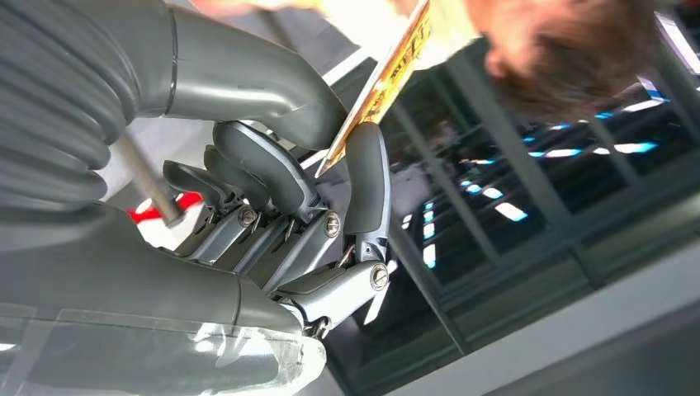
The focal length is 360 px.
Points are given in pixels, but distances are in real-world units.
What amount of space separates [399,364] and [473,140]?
1.972 meters

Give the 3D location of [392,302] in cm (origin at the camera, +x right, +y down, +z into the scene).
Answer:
(37.7, 86.7, 308.5)

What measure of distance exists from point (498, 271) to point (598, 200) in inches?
35.04

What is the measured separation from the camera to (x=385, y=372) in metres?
3.021

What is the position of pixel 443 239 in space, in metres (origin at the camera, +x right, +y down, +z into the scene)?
(0.792, 0.311, 2.978)

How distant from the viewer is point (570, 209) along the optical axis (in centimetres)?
265.6

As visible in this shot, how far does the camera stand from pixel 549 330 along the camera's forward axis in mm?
2503

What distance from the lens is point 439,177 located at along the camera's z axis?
3027 millimetres

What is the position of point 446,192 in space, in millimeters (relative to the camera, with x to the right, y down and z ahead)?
(825, -84, 2998)

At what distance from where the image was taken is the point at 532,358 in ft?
8.238

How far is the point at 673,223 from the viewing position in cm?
242.4

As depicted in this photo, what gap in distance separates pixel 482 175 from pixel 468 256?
67.1 cm

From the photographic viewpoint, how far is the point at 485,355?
264.3 centimetres

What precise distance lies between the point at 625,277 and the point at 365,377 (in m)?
2.130

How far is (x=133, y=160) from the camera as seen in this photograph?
1.212 meters

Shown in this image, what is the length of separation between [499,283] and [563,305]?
0.454 metres

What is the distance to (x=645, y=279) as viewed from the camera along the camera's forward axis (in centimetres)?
234.1

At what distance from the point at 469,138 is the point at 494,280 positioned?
3.834 ft
